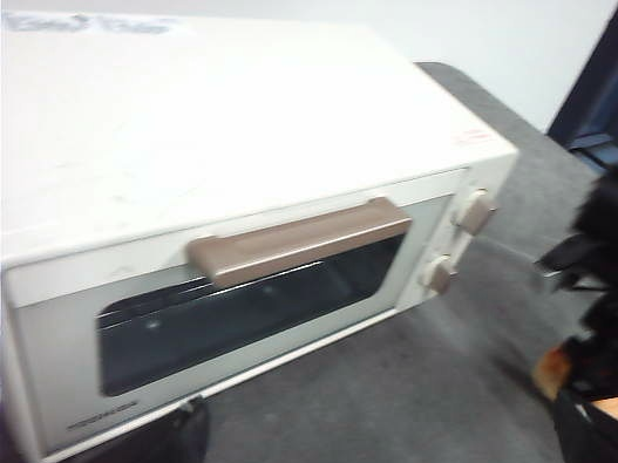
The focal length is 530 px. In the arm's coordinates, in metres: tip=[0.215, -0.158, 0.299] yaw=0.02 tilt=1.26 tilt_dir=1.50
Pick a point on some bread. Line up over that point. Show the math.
Bread: pixel (554, 373)
Where the gripper would land: below the picture
Offset right in the picture ≈ 0.228 m
Offset up in the picture ≈ 0.254 m
Picture right, in the arm's axes = (cos(yaw), sin(yaw)) = (cos(0.02), sin(0.02)) = (1.000, 0.020)
Picture up, in the arm's axes = (-sin(yaw), cos(yaw)) = (-0.020, 1.000)
Move = offset right × picture right + offset up × picture up = 0.228 × (1.000, 0.020) + 0.254 × (-0.020, 1.000) = (0.223, 0.259) m
Target = tip + move = (0.215, -0.158) + (0.223, 0.259) = (0.438, 0.101) m
Length of the move = √(0.223² + 0.259²) = 0.342 m
Already lined up (within 0.02 m)? 0.342 ≥ 0.02, so no
